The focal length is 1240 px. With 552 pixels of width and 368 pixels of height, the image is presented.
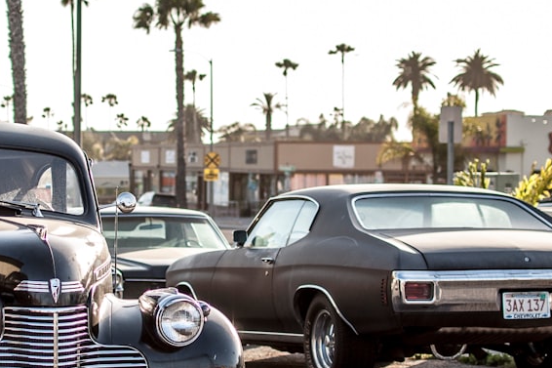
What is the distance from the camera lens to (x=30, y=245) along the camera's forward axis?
5754 millimetres

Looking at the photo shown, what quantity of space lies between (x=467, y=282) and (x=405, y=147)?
53.2 meters

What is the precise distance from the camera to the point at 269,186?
2964 inches

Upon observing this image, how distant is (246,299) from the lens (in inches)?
426

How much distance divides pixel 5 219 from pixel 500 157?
55.8 m

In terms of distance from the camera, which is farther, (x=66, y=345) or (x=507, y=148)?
(x=507, y=148)

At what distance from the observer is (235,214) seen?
72.9 metres

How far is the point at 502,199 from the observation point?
1012cm

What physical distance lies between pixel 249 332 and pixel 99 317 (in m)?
4.95

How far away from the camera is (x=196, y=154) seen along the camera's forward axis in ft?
222

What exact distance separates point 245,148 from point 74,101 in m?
45.6

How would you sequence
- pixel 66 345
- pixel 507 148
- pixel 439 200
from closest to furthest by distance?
pixel 66 345, pixel 439 200, pixel 507 148

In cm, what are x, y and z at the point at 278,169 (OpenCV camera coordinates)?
(13, -81, 6922)

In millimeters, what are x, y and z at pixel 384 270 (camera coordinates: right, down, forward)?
(746, 598, 8599)

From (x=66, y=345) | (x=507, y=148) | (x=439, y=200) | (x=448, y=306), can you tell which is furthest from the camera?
(x=507, y=148)

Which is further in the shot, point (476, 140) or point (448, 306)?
point (476, 140)

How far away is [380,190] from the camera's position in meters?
9.99

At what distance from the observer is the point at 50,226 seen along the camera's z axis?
6.55 metres

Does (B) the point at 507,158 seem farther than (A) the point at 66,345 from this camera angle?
Yes

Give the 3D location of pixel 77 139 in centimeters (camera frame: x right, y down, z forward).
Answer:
(-483, -110, 3003)

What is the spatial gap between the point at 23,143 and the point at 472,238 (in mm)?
3394

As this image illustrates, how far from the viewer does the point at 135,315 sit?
6.05 m

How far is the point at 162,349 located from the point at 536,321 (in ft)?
12.0
